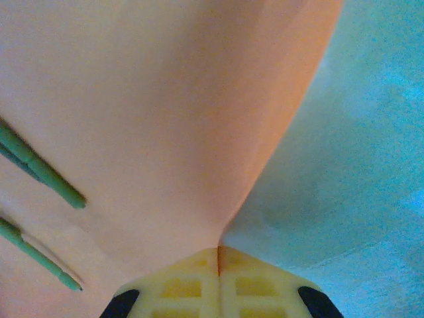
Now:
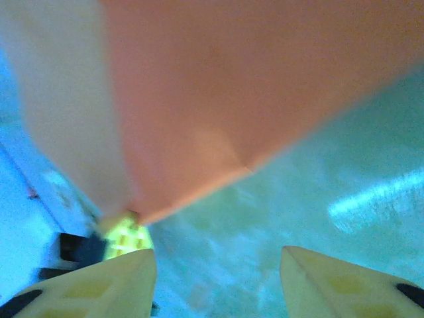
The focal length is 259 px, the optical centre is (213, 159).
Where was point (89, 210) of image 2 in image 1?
out of view
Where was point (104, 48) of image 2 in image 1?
out of view
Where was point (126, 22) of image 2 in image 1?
out of view
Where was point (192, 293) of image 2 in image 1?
out of view
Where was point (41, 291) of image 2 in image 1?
on the gripper
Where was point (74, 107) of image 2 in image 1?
out of view
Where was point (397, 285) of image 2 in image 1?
on the gripper
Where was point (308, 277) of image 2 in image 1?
on the gripper
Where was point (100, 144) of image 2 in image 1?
out of view
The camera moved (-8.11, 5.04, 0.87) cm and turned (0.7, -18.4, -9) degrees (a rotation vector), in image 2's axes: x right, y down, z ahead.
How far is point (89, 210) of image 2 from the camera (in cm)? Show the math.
Match in image 1: out of view, so can't triangulate
Depth ≈ 44.7 cm
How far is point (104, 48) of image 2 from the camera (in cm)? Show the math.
Match in image 1: out of view, so can't triangulate
Depth ≈ 22.3 cm
